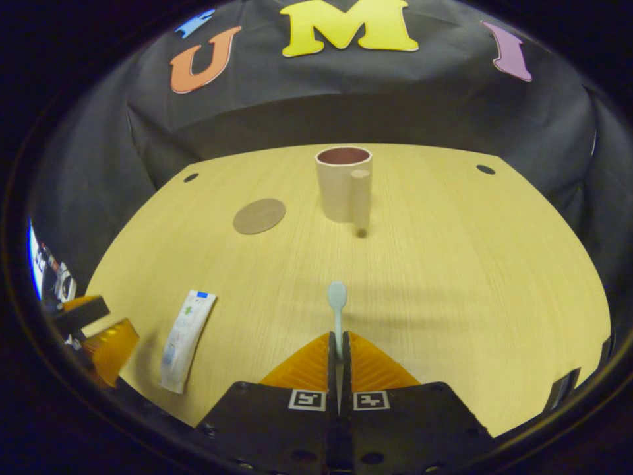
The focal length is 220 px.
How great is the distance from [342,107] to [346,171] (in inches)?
14.27

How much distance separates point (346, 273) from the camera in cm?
24.0

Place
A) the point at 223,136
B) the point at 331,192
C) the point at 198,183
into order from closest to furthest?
the point at 331,192, the point at 198,183, the point at 223,136

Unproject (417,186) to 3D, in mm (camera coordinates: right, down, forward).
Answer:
(187, -111, 353)

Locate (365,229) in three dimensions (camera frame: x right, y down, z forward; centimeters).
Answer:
(6.5, -1.2, 27.4)

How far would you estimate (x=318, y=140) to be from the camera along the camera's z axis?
1.814 feet

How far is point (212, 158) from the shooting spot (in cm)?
64.6

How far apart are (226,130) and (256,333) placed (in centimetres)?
64.6

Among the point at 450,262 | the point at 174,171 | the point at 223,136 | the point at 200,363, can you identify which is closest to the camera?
the point at 200,363

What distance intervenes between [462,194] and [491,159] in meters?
0.324

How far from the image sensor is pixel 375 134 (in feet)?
1.664

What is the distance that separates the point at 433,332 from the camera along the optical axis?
0.549 feet

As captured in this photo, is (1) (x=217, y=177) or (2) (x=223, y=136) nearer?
(1) (x=217, y=177)

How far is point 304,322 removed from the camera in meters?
0.202

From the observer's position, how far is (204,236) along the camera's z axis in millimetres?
329

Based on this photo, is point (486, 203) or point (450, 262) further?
point (486, 203)

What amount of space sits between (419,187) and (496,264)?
0.215m

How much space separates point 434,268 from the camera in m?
0.224

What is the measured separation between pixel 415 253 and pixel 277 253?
0.591 ft

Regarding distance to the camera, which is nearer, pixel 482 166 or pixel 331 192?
pixel 331 192

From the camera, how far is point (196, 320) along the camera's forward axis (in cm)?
20.2

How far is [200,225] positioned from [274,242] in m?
0.175

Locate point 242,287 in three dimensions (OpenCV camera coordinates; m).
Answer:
(-0.093, 0.070, 0.244)
